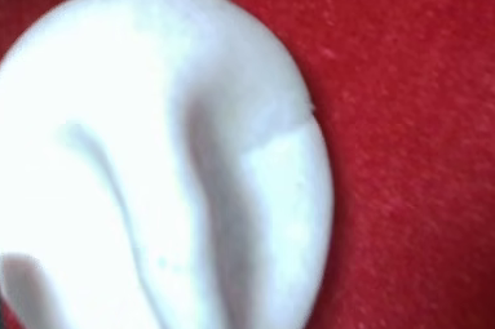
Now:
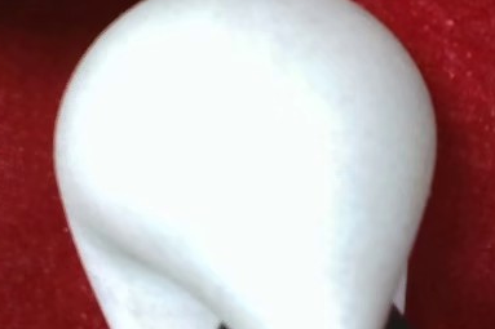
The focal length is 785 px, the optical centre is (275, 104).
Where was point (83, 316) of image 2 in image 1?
hidden
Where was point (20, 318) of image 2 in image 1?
out of view
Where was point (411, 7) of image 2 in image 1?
out of view
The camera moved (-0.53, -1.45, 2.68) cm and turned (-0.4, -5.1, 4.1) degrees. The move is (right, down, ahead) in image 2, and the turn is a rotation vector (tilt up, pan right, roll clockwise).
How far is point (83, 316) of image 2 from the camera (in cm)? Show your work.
In image 1: hidden, so can't triangulate
Estimated depth ≈ 13.5 cm
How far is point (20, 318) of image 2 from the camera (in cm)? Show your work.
In image 1: out of view, so can't triangulate
Estimated depth ≈ 13.4 cm
